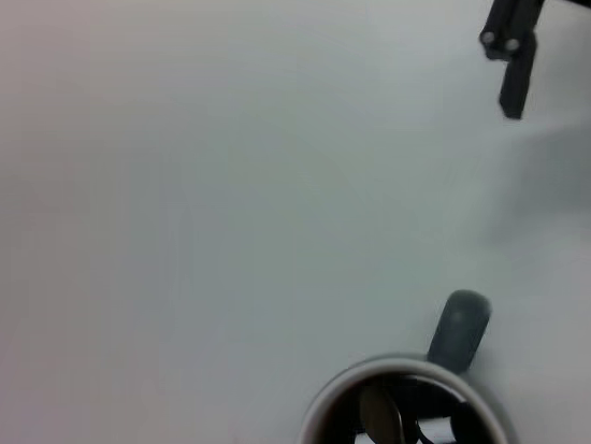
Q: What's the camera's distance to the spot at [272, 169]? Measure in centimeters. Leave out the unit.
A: 37.9
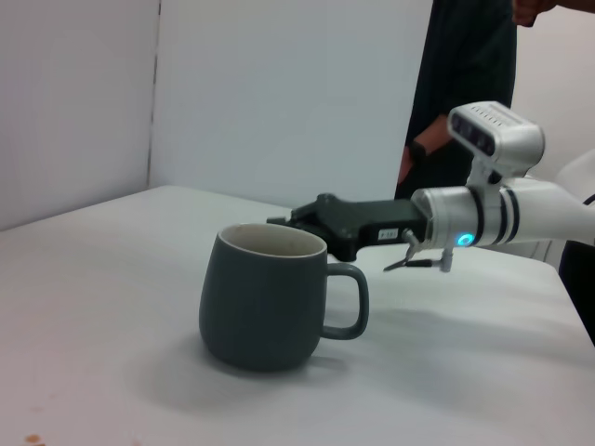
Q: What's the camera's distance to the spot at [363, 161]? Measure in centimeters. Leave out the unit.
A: 84.5
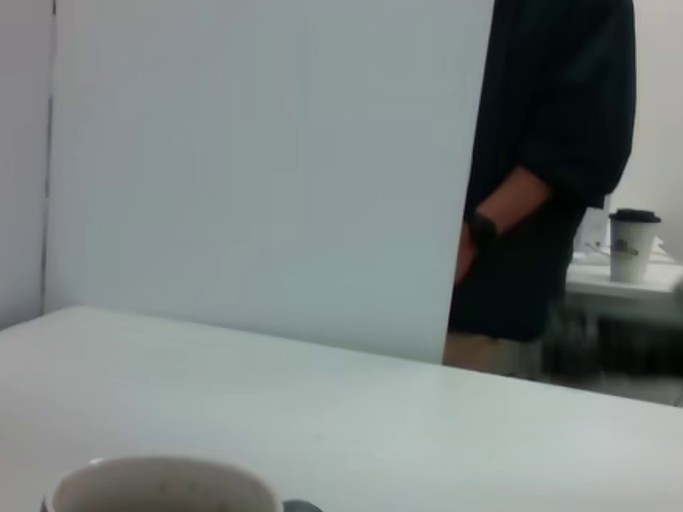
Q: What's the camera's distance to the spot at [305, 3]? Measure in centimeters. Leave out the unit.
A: 82.5
